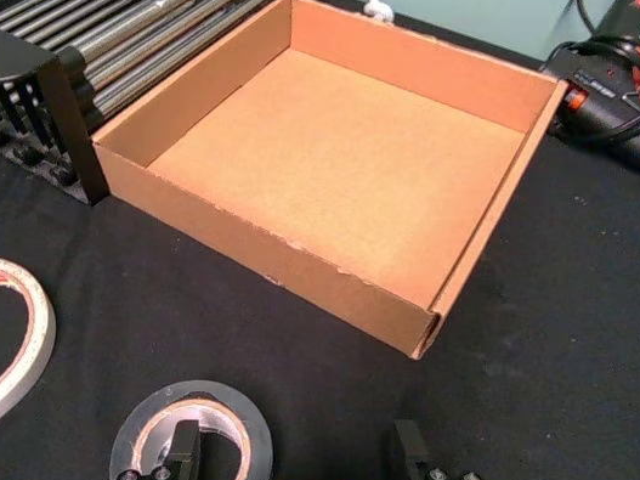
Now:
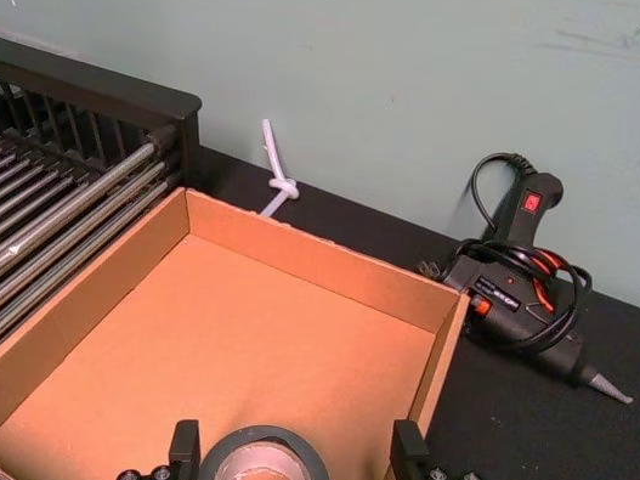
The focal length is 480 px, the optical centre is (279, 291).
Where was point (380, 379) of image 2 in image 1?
[471, 162]
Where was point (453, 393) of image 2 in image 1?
[540, 176]
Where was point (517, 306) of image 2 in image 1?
[614, 96]
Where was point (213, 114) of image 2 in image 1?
out of view
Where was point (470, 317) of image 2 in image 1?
[561, 114]
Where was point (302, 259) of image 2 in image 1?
[401, 62]
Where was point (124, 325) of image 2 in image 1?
[236, 112]
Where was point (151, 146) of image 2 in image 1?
out of view
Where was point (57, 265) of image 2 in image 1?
[187, 38]
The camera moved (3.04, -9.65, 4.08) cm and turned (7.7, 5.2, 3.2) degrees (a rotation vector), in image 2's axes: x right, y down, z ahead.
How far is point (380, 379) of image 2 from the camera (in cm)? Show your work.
Same point in image 1: (471, 162)
Lens distortion: small
With the camera's turn undone = (471, 162) rotated by (-7.7, -5.2, -3.2) degrees = (412, 223)
Parallax in y = 223 − 379 = -156 px
Pixels from centre = 223 − 291 = -68 px
Depth = (focal length × move down − pixels from centre × move ahead) / parallax = (480 × (-9.65) − (-68) × 4.08) / (-156) = (-4632 − (-277.44)) / (-156) = -4354.56 / (-156) = 27.9 cm
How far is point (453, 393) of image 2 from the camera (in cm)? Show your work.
Same point in image 1: (540, 176)
Lens distortion: small
With the camera's turn undone = (540, 176) rotated by (-7.7, -5.2, -3.2) degrees = (476, 234)
Parallax in y = 234 − 393 = -159 px
Pixels from centre = 234 − 291 = -57 px
Depth = (focal length × move down − pixels from centre × move ahead) / parallax = (480 × (-9.65) − (-57) × 4.08) / (-159) = (-4632 − (-232.56)) / (-159) = -4399.44 / (-159) = 27.7 cm
